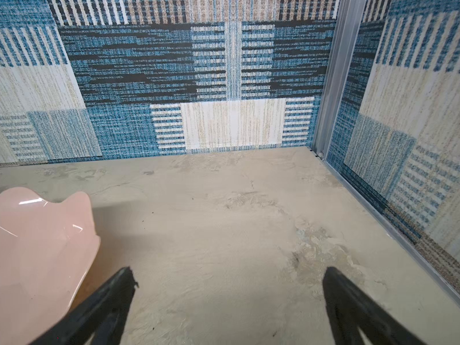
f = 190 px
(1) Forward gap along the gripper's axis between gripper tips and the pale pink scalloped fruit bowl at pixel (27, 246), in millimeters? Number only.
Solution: 115
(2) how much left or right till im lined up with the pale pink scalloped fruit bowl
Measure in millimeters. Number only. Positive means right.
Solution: -246
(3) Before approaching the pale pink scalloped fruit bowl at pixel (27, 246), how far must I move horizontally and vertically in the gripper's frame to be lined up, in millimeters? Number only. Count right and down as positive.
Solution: -246, 99
